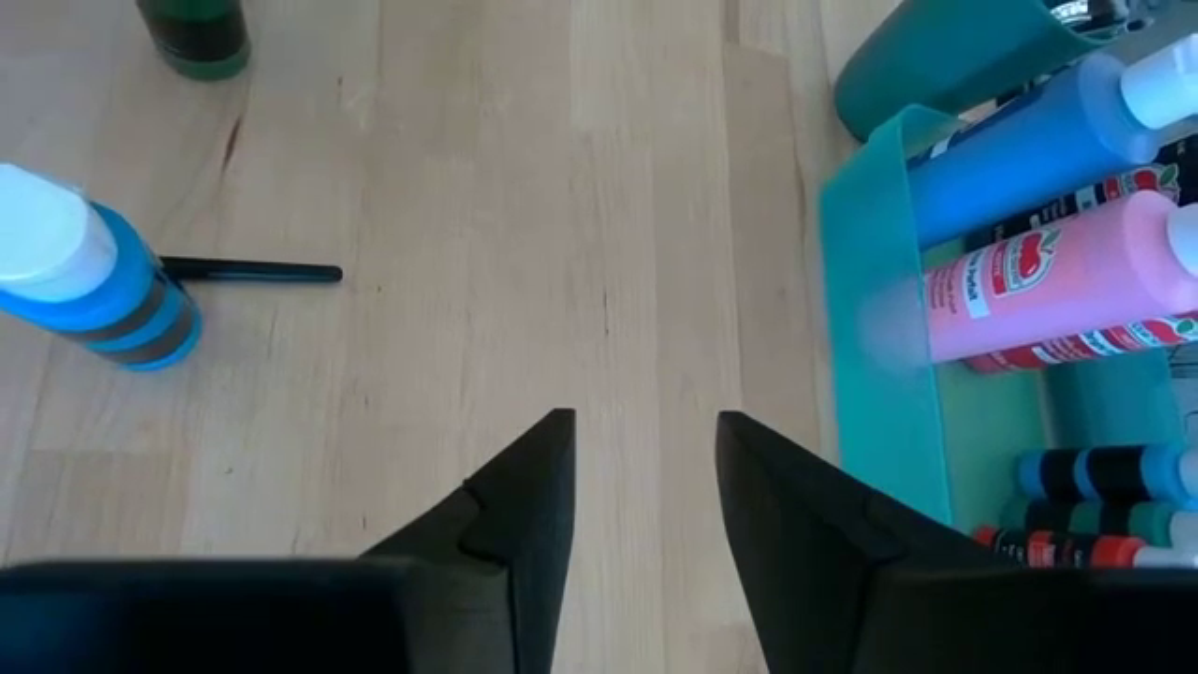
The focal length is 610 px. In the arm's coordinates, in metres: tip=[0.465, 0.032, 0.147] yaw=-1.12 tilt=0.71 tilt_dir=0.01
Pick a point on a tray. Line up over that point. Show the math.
Tray: pixel (899, 356)
Where the gripper would land: (489, 474)
Offset right in the picture ~ 0.184 m
Offset up in the picture ~ 0.056 m
Picture right, in the arm's axes = (cos(yaw), sin(yaw)) = (cos(-1.12), sin(-1.12)) = (0.436, -0.900)
Picture up, in the arm's axes = (-sin(yaw), cos(yaw)) = (0.900, 0.436)
Move = offset right * picture right + offset up * picture up = 0.184 * (0.436, -0.900) + 0.056 * (0.900, 0.436) = (0.131, -0.141) m
Goal = tip + move = (0.465, 0.032) + (0.131, -0.141) = (0.596, -0.109) m
Length of the move = sqrt(0.131**2 + (-0.141)**2) = 0.192 m
Already lined up (within 0.02 m)? 0.192 >= 0.02, so no
